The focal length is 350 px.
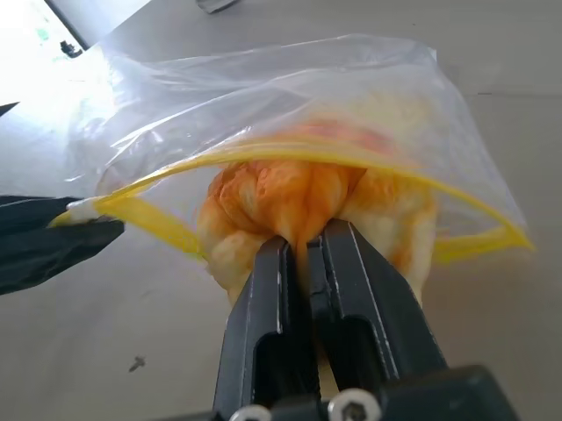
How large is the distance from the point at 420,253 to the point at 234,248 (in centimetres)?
5.4

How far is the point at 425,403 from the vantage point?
0.048 meters

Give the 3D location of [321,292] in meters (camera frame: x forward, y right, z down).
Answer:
(0.067, 0.008, 0.016)

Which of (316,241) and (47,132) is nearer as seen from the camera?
(316,241)

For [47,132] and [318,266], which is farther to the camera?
[47,132]

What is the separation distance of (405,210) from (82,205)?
11.2 cm

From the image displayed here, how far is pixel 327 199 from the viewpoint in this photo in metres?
0.093

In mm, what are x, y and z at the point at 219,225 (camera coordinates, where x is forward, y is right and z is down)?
(108, -18, 5)

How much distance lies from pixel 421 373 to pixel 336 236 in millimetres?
32

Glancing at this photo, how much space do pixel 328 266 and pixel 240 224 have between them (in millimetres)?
41

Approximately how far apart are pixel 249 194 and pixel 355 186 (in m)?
0.030

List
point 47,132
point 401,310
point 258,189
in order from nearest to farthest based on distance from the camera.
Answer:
point 401,310 → point 258,189 → point 47,132

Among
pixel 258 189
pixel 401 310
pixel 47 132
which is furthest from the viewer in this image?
pixel 47 132

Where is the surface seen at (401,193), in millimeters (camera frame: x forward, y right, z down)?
(101, 36, -4)

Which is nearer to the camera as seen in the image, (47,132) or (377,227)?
(377,227)

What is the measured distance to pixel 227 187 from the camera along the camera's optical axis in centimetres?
10.9

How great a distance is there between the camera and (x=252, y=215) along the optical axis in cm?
9.9

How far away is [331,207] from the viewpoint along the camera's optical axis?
9.3 centimetres

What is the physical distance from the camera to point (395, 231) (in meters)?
0.100

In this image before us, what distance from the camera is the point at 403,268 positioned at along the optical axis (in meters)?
0.098

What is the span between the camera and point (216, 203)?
0.113 m

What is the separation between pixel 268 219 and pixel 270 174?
0.041ft

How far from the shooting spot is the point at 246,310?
0.068 m
